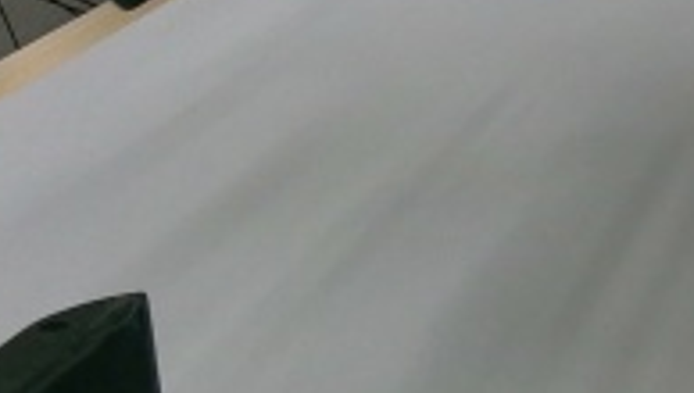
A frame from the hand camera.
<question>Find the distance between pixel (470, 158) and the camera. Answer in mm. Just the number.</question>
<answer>357</answer>
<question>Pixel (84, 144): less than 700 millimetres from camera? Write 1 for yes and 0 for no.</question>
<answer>1</answer>
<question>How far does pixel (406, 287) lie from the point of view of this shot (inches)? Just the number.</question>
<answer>11.5</answer>
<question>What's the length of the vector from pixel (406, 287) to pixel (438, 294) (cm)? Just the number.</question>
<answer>1.3</answer>
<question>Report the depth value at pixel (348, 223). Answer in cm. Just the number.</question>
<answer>33.3</answer>
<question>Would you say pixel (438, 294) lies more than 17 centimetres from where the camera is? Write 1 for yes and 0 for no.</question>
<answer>1</answer>
